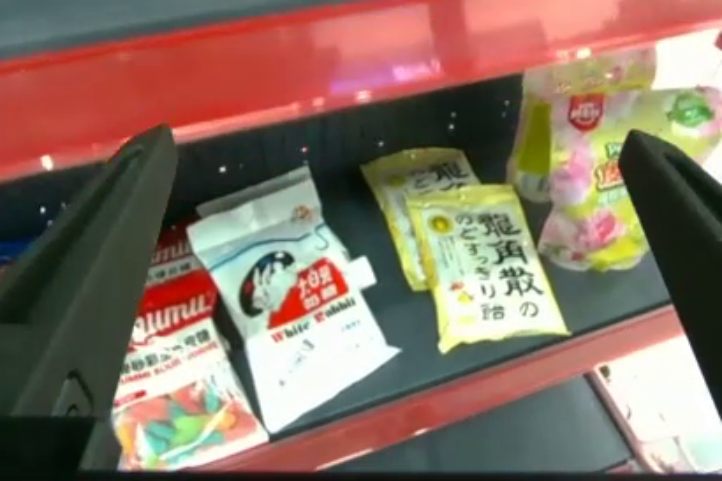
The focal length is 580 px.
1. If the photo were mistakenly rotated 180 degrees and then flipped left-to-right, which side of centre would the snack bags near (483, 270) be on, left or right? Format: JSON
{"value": "right"}
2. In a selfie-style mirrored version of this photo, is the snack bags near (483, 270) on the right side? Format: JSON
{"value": "no"}
